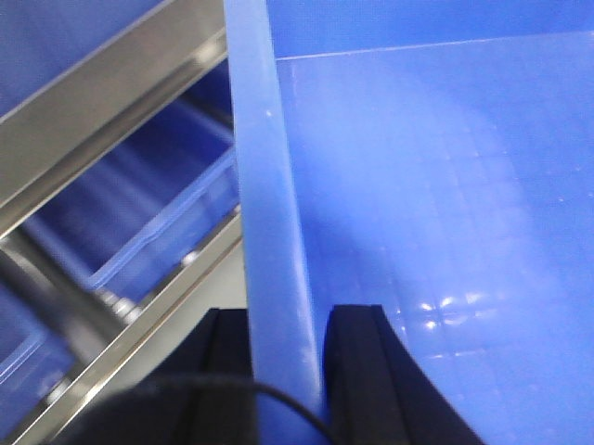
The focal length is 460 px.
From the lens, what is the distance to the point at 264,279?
113 mm

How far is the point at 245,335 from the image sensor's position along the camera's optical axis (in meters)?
0.10

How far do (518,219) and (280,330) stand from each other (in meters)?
0.24

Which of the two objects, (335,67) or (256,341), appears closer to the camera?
(256,341)

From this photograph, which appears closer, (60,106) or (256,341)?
(256,341)

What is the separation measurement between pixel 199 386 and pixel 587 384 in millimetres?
271

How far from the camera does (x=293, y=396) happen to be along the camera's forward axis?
9.2cm

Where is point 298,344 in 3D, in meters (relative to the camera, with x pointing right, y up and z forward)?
(0.003, -0.031, 0.099)

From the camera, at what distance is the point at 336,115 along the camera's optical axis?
0.32 metres

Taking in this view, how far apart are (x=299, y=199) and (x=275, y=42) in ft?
0.39

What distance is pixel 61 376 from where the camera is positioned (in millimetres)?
775

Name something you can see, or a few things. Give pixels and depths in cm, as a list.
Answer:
- blue bin (445, 185): 29.4 cm

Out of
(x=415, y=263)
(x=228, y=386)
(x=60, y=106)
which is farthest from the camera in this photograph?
(x=60, y=106)

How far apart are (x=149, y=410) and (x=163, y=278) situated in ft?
2.74

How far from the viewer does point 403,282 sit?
0.869ft

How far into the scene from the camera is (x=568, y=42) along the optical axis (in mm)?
380

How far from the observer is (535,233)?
0.29 metres

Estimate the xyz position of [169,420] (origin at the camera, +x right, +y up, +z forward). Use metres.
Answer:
(-0.017, -0.033, 0.069)
